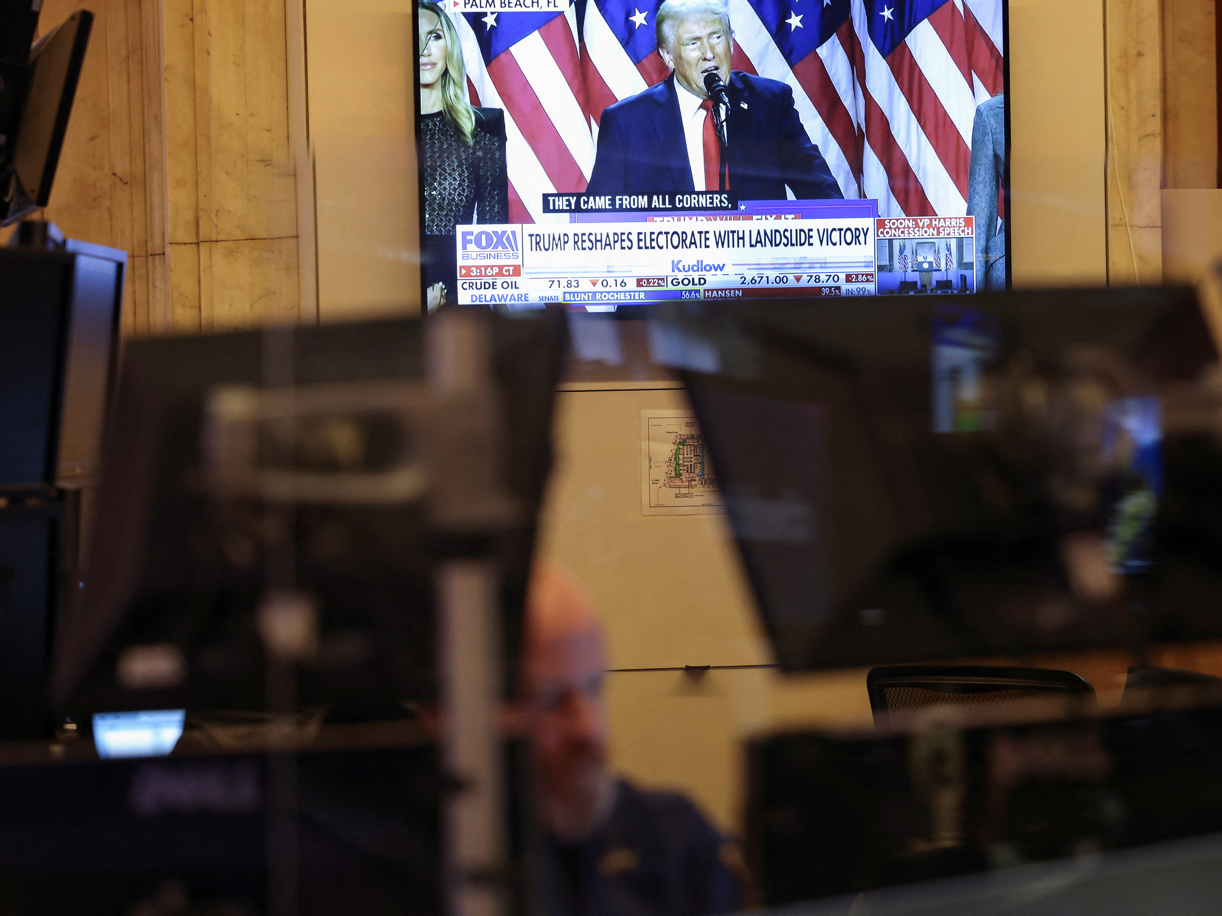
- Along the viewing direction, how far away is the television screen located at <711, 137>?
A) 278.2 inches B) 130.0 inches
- B
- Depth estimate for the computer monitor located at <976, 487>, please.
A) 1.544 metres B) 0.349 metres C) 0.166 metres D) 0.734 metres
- A
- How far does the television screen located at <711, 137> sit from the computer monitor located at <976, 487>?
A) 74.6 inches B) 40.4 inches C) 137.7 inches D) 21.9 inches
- A
